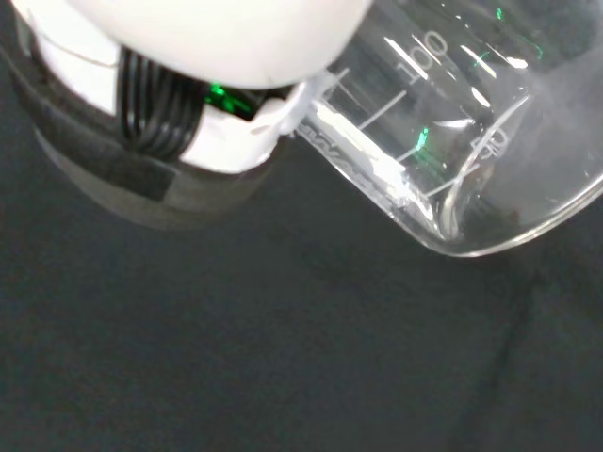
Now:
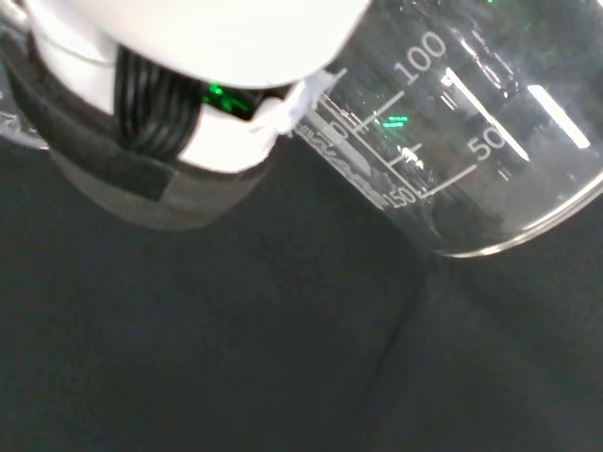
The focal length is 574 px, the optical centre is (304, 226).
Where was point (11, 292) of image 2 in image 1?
[100, 336]
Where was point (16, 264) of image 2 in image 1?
[103, 308]
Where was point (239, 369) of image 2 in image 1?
[331, 405]
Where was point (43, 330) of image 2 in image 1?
[132, 372]
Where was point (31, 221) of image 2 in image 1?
[115, 267]
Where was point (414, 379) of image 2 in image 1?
[531, 409]
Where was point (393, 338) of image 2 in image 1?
[501, 365]
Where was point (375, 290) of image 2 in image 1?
[473, 313]
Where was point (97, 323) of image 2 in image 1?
[183, 362]
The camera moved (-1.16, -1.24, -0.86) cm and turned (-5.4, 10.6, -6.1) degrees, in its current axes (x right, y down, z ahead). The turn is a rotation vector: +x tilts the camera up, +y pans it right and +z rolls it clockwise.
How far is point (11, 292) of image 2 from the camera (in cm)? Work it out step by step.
Same point in image 1: (100, 336)
Lens distortion: small
Without the rotation = (100, 336) rotated by (5.4, -10.6, 6.1) degrees = (-35, 258)
Disparity in x = -35 - 11 = -46 px
Pixels from centre = -35 - 304 = -339 px
Depth = (focal length × move right - pixels from centre × move ahead) / disparity = (574 × (-1.16) - (-339) × (-0.86)) / (-46) = (-665.84 - 291.54) / (-46) = -957.38 / (-46) = 20.8 cm
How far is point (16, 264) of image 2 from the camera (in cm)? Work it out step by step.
Same point in image 1: (103, 308)
Lens distortion: small
Without the rotation = (103, 308) rotated by (5.4, -10.6, 6.1) degrees = (-29, 229)
Disparity in x = -29 - 16 = -45 px
Pixels from centre = -29 - 304 = -333 px
Depth = (focal length × move right - pixels from centre × move ahead) / disparity = (574 × (-1.16) - (-333) × (-0.86)) / (-45) = (-665.84 - 286.38) / (-45) = -952.22 / (-45) = 21.2 cm
